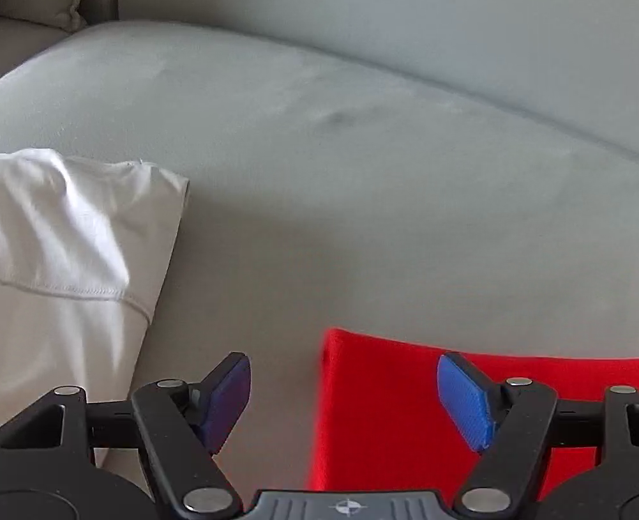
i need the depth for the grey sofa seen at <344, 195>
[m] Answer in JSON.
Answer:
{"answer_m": 0.297}
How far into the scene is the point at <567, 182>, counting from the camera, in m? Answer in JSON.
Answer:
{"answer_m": 0.339}
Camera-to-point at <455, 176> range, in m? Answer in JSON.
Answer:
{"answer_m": 0.323}
